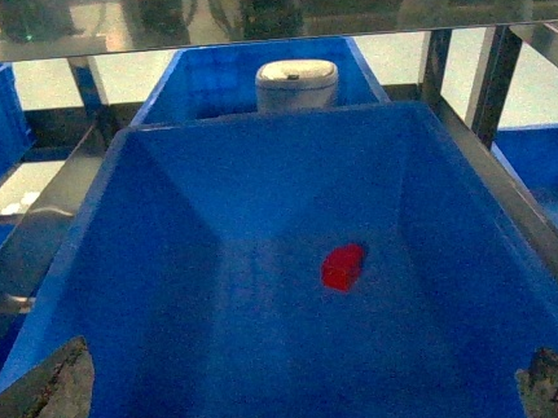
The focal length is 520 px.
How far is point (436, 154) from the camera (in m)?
0.517
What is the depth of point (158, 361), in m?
0.538
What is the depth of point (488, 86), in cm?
94.3
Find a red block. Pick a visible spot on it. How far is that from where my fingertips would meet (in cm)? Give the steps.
Where the fingertips would meet: pixel (307, 356), depth ≈ 10.1 cm
Red block: pixel (342, 265), depth ≈ 58.6 cm
Forward = object depth - fingertip depth = 58.6 - 10.1 = 48.5 cm
Right of the fingertips ≈ 8.2 cm
Down from the fingertips ≈ 0.7 cm
Total distance = sqrt(forward^2 + right^2 + down^2) = sqrt(48.5^2 + 8.2^2 + 0.7^2) = 49.2 cm
